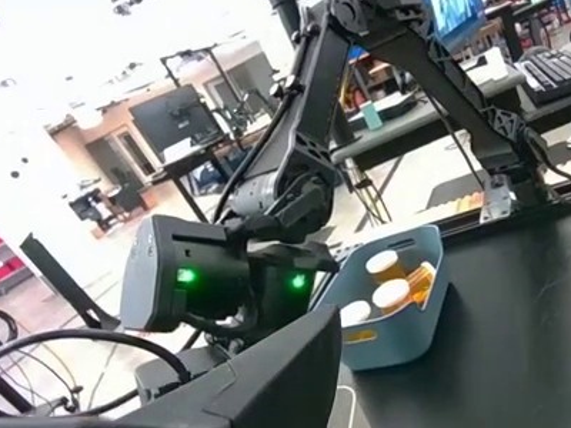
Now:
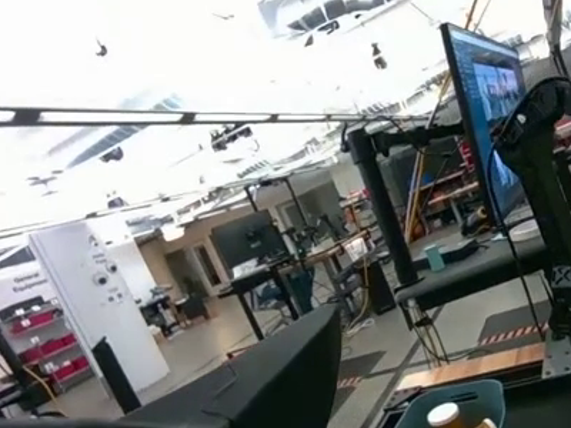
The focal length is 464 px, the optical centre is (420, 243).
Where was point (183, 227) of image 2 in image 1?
[99, 112]
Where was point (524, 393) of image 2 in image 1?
[462, 238]
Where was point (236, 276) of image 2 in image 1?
[168, 159]
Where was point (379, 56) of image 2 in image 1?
out of view
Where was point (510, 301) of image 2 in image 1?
[457, 170]
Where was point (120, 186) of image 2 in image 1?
[8, 63]
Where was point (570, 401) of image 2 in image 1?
[506, 241]
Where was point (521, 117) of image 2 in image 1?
out of view
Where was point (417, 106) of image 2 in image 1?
out of view
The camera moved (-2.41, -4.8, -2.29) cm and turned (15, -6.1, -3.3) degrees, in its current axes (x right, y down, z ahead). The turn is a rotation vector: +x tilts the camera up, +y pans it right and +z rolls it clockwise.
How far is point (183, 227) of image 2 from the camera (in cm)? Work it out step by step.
Same point in image 1: (99, 112)
Lens distortion: small
With the camera's turn undone = (99, 112) rotated by (-15, 6.1, 3.3) degrees = (182, 226)
Shift in x = 182 - 183 = -1 px, too small to triangulate
Estimated depth ≈ 528.1 cm
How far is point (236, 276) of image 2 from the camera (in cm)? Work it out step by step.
Same point in image 1: (168, 159)
Lens distortion: small
With the camera's turn undone = (168, 159) rotated by (-15, 6.1, 3.3) degrees = (234, 271)
Shift in y = 271 - 276 = -5 px, too small to triangulate
Estimated depth ≈ 416.1 cm
